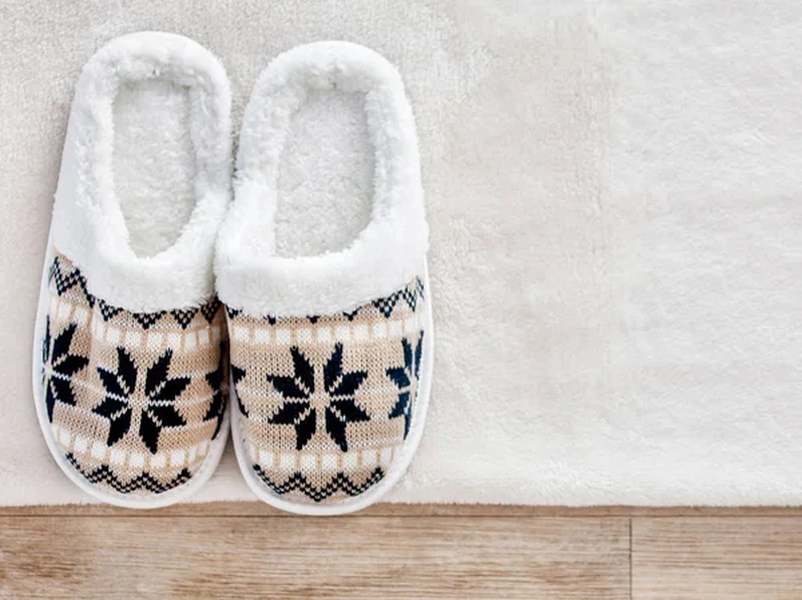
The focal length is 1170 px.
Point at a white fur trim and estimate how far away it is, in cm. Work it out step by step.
Location: (95, 182)
Edge pixels: (132, 310), (154, 32)
Size in the image = √((154 − 132)² + (310 − 32)²) = 279 px
Real size ≈ 15.6 cm
Depth = focal length × real size ÷ size in the image = 1170 × 15.6 ÷ 279 = 65.4 cm
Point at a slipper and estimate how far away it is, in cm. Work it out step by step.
Location: (138, 277)
Edge pixels: (126, 505), (150, 32)
Size in the image = √((150 − 126)² + (505 − 32)²) = 474 px
Real size ≈ 26.7 cm
Depth = focal length × real size ÷ size in the image = 1170 × 26.7 ÷ 474 = 65.9 cm
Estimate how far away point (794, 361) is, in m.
0.696
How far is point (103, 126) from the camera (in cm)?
65.1
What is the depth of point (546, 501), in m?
0.693
